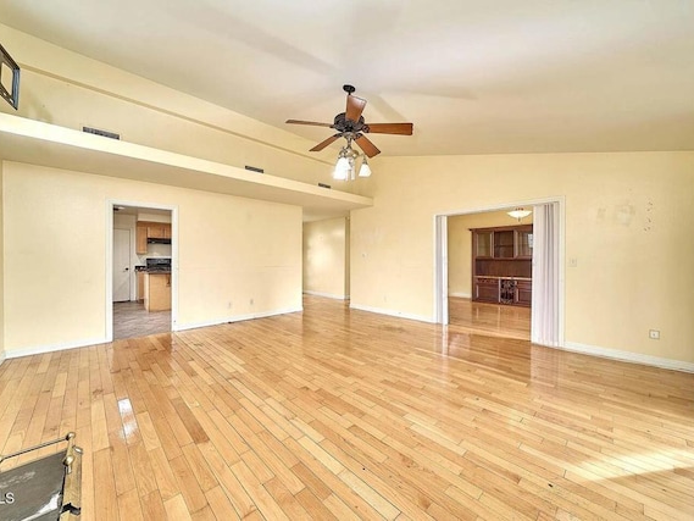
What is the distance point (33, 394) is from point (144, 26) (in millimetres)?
3453

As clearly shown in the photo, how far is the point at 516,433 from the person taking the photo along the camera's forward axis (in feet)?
6.72

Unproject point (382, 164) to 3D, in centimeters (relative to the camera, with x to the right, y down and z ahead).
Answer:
(80, -215, 636)

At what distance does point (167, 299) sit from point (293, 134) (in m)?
4.91

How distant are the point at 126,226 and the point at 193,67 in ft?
21.1

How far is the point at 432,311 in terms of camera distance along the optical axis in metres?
5.52

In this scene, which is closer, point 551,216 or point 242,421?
point 242,421

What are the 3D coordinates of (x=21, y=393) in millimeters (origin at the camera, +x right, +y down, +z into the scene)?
(-2967, 1215, 2667)

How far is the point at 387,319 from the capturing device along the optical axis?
585 centimetres

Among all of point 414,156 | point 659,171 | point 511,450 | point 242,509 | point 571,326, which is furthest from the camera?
point 414,156

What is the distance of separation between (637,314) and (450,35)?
12.9 feet

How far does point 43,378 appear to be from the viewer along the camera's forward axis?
299cm

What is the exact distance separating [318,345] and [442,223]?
3.30m

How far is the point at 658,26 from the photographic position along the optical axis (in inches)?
61.9

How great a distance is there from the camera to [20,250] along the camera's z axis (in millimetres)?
3650

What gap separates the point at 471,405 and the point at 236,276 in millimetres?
4627

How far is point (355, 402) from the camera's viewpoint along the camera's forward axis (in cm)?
250

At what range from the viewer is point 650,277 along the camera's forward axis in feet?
11.1

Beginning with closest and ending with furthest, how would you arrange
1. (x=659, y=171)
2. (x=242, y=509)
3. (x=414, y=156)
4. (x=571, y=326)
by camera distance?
(x=242, y=509), (x=659, y=171), (x=571, y=326), (x=414, y=156)

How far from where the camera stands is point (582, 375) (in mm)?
3080

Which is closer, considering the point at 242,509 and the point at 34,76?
the point at 242,509

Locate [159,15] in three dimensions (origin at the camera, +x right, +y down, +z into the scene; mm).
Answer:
(-1548, -2026, 2392)
